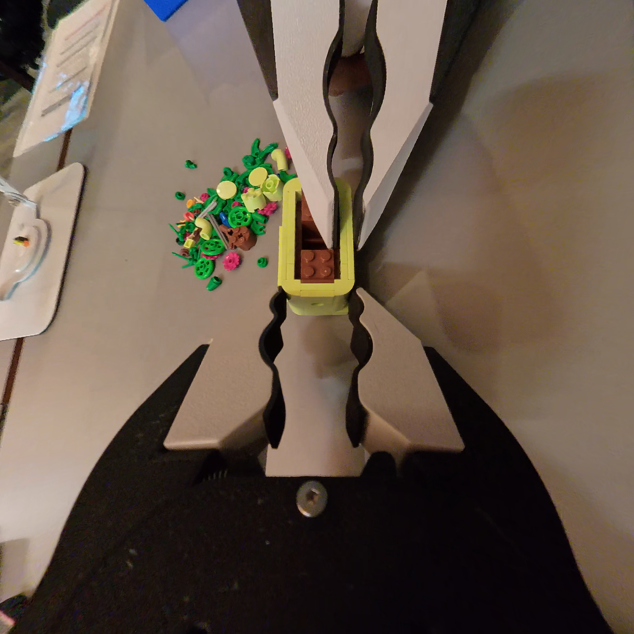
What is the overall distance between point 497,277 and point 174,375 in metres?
0.151

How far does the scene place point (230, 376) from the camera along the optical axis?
0.081 m

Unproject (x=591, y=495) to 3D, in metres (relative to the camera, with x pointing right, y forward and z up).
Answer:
(0.110, 0.107, -0.072)

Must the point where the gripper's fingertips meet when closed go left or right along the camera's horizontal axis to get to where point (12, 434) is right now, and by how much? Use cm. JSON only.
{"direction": "left", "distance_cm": 32.0}

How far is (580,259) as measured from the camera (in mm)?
124

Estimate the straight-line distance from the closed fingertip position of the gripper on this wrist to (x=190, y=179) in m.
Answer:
0.194

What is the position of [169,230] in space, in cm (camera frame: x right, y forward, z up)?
(-13.7, 24.8, 8.0)

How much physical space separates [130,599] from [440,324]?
0.144 metres

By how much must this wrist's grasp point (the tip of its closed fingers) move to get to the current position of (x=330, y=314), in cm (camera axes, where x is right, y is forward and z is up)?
(0.8, 0.8, -1.3)

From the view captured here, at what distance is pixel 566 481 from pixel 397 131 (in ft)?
0.525

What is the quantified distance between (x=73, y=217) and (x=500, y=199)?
0.431 meters

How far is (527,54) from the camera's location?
15.2cm

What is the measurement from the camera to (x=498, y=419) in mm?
69

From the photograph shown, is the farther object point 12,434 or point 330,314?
point 12,434

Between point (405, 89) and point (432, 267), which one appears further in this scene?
point (432, 267)

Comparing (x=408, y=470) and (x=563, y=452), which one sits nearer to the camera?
(x=408, y=470)

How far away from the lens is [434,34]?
0.319 ft

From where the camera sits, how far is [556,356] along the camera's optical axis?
120 millimetres

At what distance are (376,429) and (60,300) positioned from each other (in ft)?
1.255

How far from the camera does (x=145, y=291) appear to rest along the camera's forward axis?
0.243m

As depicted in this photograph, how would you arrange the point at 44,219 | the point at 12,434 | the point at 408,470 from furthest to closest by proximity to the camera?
the point at 44,219
the point at 12,434
the point at 408,470

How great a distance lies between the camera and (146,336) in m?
0.230

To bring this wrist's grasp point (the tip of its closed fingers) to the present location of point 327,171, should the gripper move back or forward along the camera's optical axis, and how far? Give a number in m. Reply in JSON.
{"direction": "back", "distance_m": 0.039}

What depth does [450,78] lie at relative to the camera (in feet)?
0.551

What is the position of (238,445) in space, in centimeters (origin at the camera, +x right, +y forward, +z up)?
(-1.9, 6.5, -3.1)

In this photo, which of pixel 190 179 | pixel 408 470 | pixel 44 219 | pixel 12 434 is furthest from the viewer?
pixel 44 219

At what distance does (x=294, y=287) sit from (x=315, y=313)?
3.6 cm
